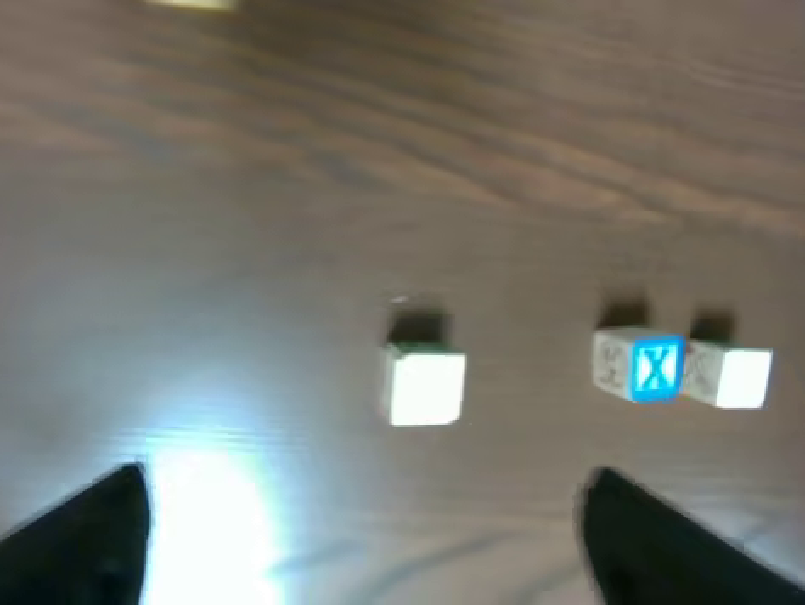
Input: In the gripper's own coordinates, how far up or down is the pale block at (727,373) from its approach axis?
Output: 8.8 cm down
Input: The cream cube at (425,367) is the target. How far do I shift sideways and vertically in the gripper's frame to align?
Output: 2.6 cm right, then 6.3 cm down
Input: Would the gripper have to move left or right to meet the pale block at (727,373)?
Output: Right
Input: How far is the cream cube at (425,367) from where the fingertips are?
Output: 15.3 cm
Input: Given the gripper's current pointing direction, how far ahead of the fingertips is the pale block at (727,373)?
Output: 17.0 cm
